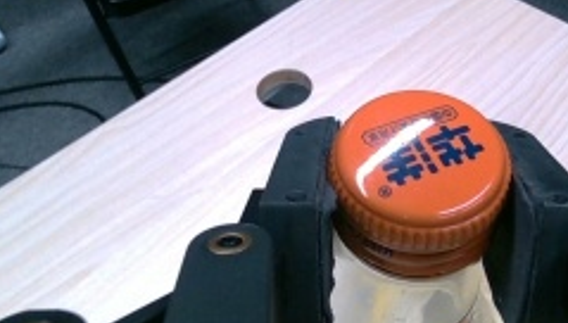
Which sits in front relative to the camera, the spot at (41, 89) or the spot at (281, 58)?
the spot at (281, 58)
Which is at less depth: the spot at (43, 127) or the spot at (22, 288)?
the spot at (22, 288)
Now find how far the spot at (281, 58) is from the spot at (27, 243). Round it.
approximately 10 in
Is the distance from the camera to the spot at (150, 67) greater than the distance to the spot at (27, 243)? (Y/N)
Y
Need depth of the spot at (150, 290) from the camera. Round it.
approximately 14 in
